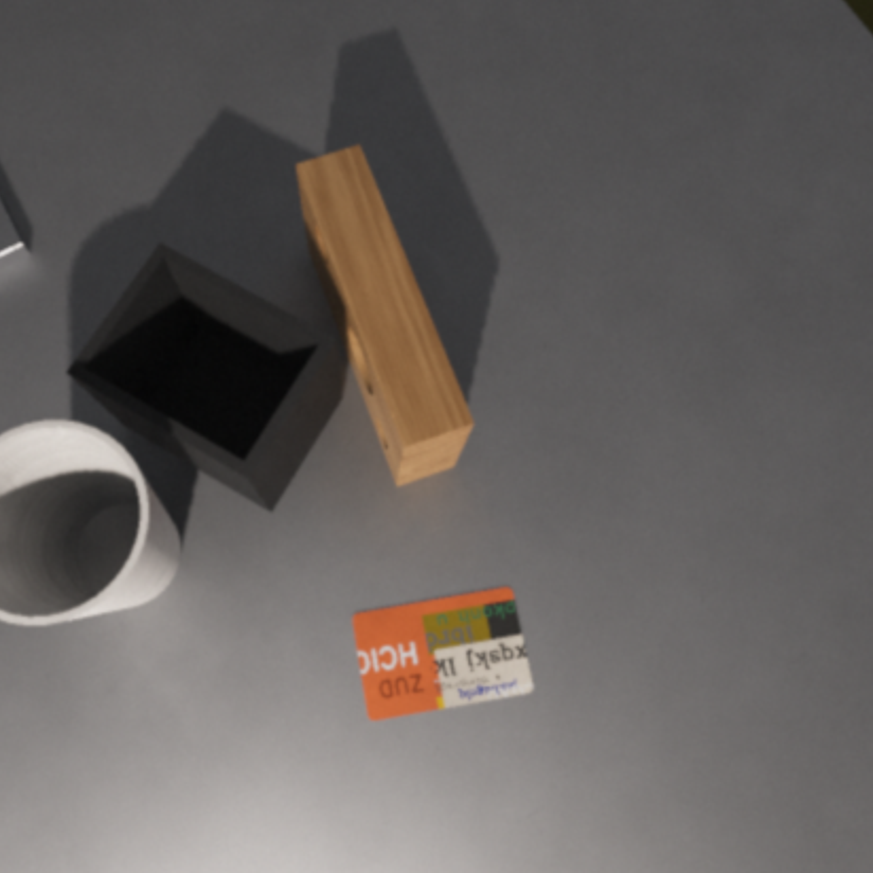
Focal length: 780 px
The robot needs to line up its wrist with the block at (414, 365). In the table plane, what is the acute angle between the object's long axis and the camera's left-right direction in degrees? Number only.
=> 69
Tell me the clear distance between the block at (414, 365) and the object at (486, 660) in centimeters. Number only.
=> 6.3
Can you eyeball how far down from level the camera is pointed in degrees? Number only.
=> 74
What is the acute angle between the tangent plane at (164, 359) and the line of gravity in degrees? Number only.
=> 1
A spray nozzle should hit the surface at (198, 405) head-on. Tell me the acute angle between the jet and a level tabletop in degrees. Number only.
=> 90
